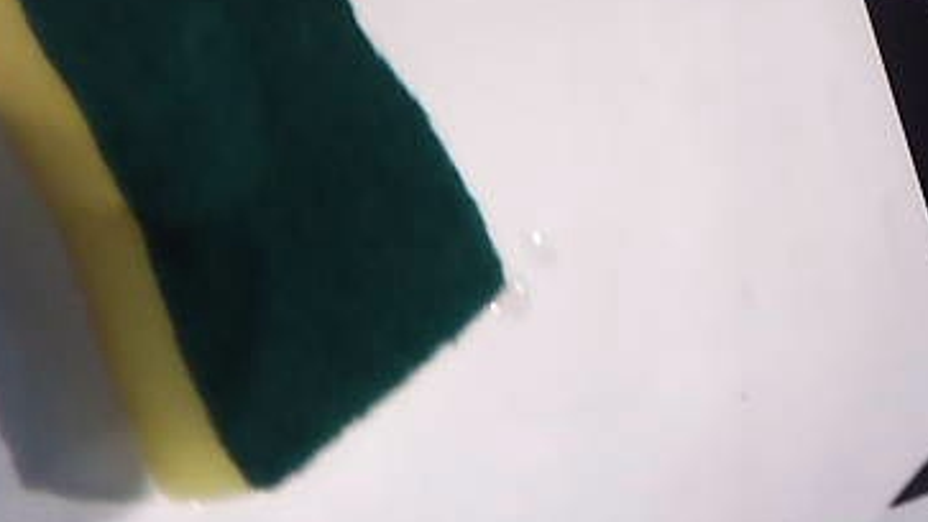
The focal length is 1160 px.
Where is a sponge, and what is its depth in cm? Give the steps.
Position in the image: (277, 239)
Opposite edges: (44, 198), (384, 63)
Apparent size = sqrt((384 - 44)**2 + (198 - 63)**2) = 366 px
Physical size ~ 6.1 cm
Distance from the camera = focal length * physical size / apparent size = 1160 * 6.1 / 366 = 19.3 cm
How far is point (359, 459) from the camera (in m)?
0.228
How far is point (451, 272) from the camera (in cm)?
21.1
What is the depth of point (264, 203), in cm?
18.7
